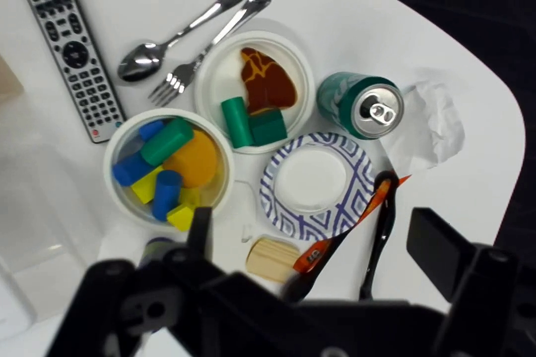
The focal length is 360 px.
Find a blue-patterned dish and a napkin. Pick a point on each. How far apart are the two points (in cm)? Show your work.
Blue-patterned dish: at (318, 176), depth ≈ 50.4 cm
Napkin: at (424, 142), depth ≈ 46.7 cm
Gap in the image plane ≈ 13.5 cm
Depth gap = 50.4 - 46.7 = 3.7 cm
Straight-line distance = √(gap in the image plane² + depth gap²) = √(13.5² + 3.7²) = 14.0 cm
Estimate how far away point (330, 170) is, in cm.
50.2
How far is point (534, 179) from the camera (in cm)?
136.2
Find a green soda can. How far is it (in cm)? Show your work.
Position in the image: (360, 99)
Opposite edges: (355, 136), (364, 75)
Apparent span = √((364 - 355)² + (136 - 75)²) = 62 px
True span ≈ 6.1 cm
Distance = focal length · true span / apparent span = 360 · 6.1 / 62 = 35.4 cm
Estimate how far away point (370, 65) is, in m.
0.466
